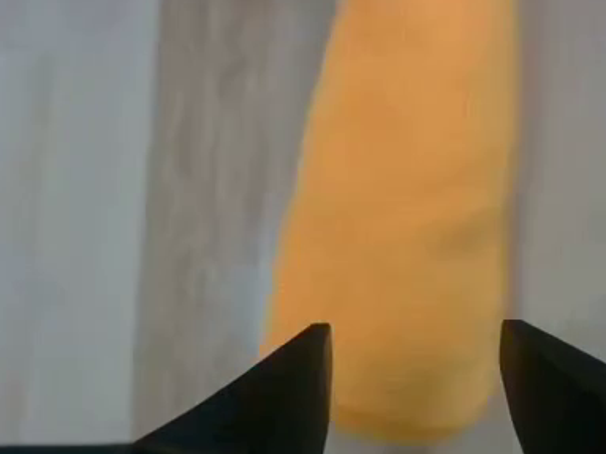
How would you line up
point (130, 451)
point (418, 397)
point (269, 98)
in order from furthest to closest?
point (269, 98), point (418, 397), point (130, 451)

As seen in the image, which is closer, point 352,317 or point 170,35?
point 352,317

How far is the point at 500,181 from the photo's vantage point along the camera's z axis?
0.513 feet

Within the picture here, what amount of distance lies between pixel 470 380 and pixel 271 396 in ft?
0.334

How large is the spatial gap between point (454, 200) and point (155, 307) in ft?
0.364

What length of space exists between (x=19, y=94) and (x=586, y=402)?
22.9 centimetres

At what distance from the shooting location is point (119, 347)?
0.190 meters

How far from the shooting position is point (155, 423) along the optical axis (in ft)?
0.596

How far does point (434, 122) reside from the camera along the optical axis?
16.1 cm

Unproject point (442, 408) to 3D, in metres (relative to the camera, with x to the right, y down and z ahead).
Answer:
(0.043, 0.057, 0.153)

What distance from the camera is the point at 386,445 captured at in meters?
0.158

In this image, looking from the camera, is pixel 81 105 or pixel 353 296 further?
pixel 81 105

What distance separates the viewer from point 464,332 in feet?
0.502

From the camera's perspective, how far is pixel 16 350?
202 mm

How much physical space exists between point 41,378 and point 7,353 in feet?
0.059

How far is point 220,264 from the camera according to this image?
0.184m

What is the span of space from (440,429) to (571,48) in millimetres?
131

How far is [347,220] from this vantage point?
0.165 m

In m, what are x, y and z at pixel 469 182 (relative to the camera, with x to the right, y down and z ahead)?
(0.052, -0.014, 0.157)

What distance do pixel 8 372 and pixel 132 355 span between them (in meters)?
0.051

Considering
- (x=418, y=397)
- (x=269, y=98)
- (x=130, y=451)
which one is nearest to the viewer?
(x=130, y=451)

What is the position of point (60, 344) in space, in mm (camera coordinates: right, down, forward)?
(-88, 43, 197)

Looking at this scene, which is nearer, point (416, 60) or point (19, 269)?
point (416, 60)
